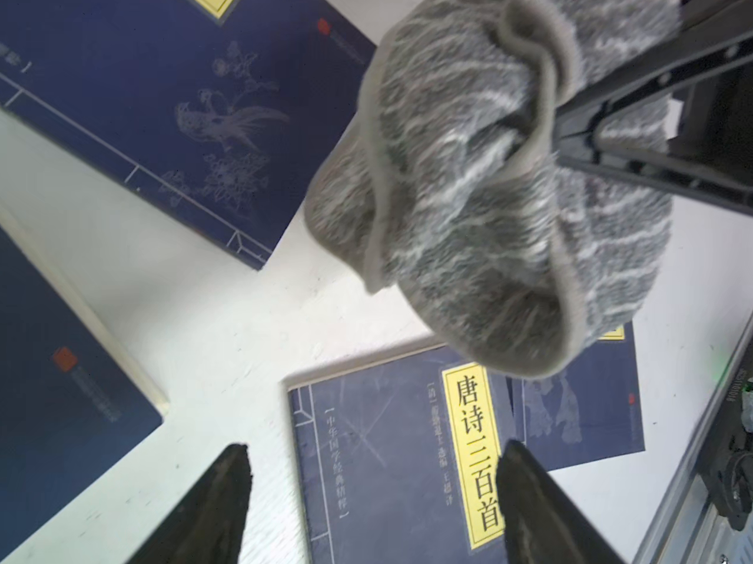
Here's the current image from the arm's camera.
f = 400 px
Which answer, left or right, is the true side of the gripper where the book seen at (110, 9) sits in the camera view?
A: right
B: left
B: left
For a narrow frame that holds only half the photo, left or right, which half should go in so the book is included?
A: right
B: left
B: left
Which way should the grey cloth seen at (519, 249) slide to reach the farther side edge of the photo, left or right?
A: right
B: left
B: left
